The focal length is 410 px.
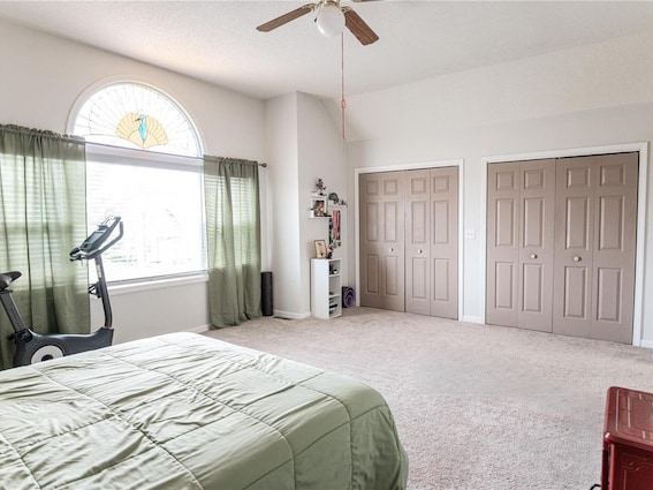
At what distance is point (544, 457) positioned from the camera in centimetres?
220

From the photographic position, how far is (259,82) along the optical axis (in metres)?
4.80

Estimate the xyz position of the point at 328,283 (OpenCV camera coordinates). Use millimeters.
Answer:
(34, 499, 5391)

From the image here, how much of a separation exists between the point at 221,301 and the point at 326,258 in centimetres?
143

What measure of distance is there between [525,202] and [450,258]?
114cm

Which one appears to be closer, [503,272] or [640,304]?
[640,304]

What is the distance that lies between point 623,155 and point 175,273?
4901 millimetres

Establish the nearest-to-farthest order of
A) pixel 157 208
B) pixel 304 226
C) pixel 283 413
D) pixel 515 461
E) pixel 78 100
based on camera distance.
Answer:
pixel 283 413 → pixel 515 461 → pixel 78 100 → pixel 157 208 → pixel 304 226

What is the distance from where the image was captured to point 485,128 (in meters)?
4.94

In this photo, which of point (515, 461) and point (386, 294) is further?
point (386, 294)

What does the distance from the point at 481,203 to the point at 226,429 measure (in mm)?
4451

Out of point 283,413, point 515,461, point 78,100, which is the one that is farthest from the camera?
point 78,100

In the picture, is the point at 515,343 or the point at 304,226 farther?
the point at 304,226

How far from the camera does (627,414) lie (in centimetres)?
173

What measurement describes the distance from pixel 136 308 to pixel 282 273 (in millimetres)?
1885

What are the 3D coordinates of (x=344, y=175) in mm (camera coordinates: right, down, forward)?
(279, -1031, 6121)

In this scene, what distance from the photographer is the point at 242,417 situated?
137cm

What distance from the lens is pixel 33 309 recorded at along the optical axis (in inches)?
135

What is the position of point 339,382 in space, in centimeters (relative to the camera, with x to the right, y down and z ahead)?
(5, 56, 168)

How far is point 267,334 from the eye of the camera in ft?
15.2

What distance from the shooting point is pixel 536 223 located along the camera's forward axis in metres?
4.64

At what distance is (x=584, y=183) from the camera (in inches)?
172

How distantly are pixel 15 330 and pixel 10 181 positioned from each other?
1167mm
